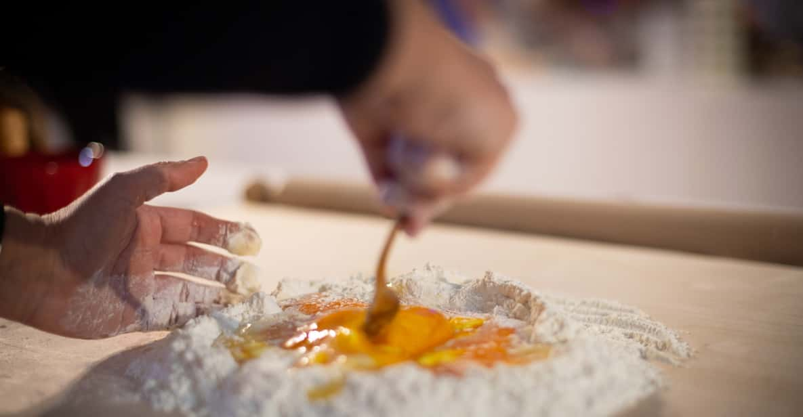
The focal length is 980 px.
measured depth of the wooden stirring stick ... 24in
